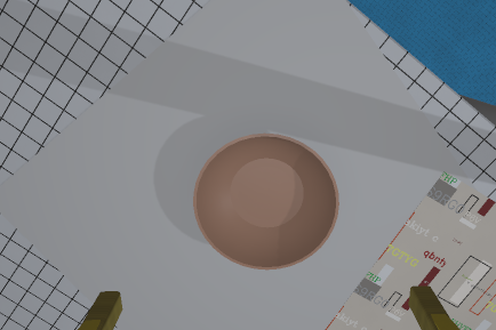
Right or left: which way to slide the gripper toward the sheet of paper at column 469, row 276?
To grasp the sheet of paper, the jaws have to slide right.
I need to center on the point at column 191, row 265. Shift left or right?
To center on the point at column 191, row 265, the arm must translate left.
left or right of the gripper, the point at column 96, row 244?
Compared with the jaws, the point at column 96, row 244 is off to the left.
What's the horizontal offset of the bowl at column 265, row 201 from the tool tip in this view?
Lining my fingers up with the bowl takes a sideways move of 3 millimeters right.
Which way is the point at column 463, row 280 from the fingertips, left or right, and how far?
Seen from the wrist camera, the point at column 463, row 280 is offset from the fingertips by 222 millimeters right.
